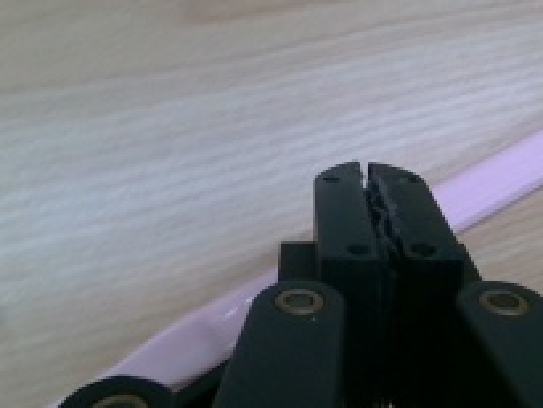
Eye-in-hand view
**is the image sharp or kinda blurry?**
a bit soft and low-res

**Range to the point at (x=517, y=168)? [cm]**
13.9 cm

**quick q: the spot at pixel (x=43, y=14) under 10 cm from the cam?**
no

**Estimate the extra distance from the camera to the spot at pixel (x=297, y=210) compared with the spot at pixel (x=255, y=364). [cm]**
6.9 cm

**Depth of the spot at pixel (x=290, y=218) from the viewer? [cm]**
13.1 cm

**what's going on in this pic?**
a black robot gripper with its jaws nearly closed is over a long, glossy light purple object on a pale wood-grain surface.

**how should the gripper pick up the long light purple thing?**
line the jaws up across its narrow width, then close them gently so it doesn't slip.

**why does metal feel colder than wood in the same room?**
metal conducts heat away from your skin faster than wood does.

